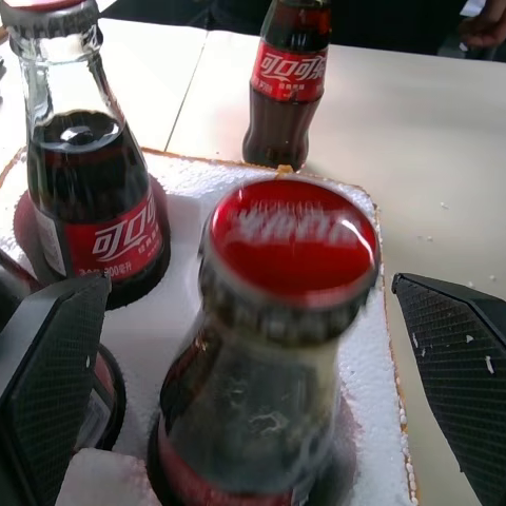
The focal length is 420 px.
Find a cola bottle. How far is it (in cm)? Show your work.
Location: (288, 76)
Edges: (250, 77), (323, 86)
Size in pixels = √((323 − 250)² + (86 − 77)²) = 74 px
Real size ≈ 5.2 cm
Distance from the camera = focal length × real size ÷ size in pixels = 420 × 5.2 ÷ 74 = 29.5 cm
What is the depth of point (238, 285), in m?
0.069
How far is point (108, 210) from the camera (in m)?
0.153
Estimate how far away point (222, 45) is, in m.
0.502
